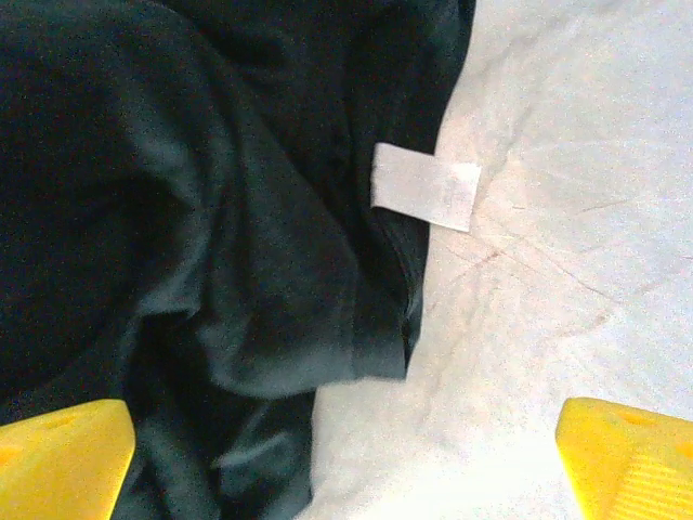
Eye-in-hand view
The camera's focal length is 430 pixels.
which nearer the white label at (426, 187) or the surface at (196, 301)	surface at (196, 301)
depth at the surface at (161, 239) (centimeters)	15.8
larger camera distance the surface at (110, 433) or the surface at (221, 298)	surface at (221, 298)
